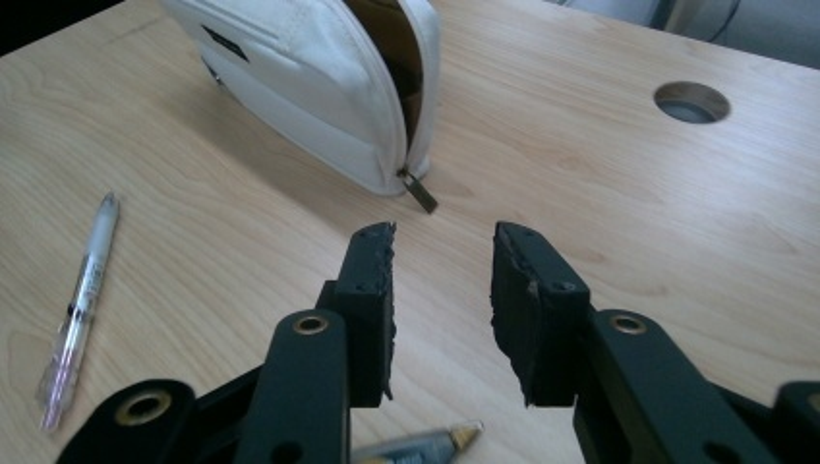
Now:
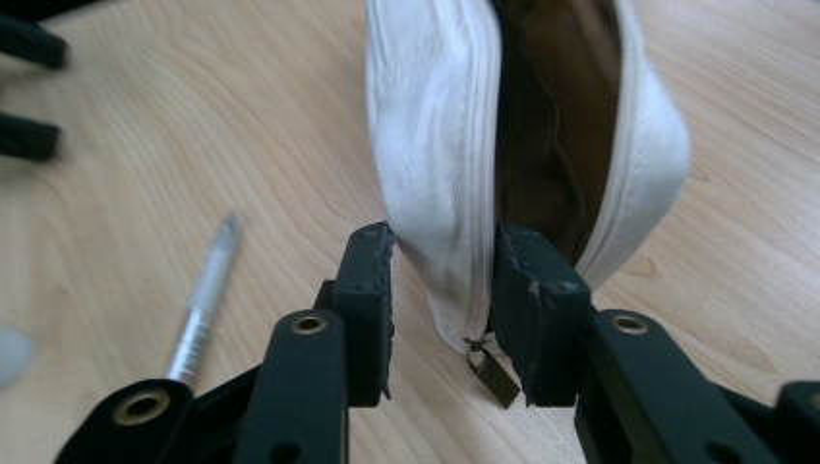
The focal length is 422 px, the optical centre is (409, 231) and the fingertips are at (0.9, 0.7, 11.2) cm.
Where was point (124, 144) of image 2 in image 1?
[7, 172]
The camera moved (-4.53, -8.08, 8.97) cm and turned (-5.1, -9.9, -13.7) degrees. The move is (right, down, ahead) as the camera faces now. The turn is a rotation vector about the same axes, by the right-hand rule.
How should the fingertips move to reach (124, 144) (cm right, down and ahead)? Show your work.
Same point in image 1: (7, 172)
Lens distortion: small
With the camera's turn undone = (7, 172) rotated by (5.1, 9.9, 13.7) degrees = (145, 67)
Shift in y = 67 - 144 = -77 px
Pixels from centre = 67 - 231 = -164 px
Depth = (focal length * move down - pixels from centre * move ahead) / shift = (422 * (-8.08) - (-164) * 8.97) / (-77) = (-3409.76 - (-1471.08)) / (-77) = -1938.68 / (-77) = 25.2 cm
Right of the camera ≈ -17.2 cm
Down from the camera ≈ -5.3 cm
From the fingertips = (right, down, depth) - fingertips = (-17.2, -5.3, 25.2) - (0.9, 0.7, 11.2) = (-18.1, -6.0, 14.0) cm
Would the fingertips close on that exact spot? no
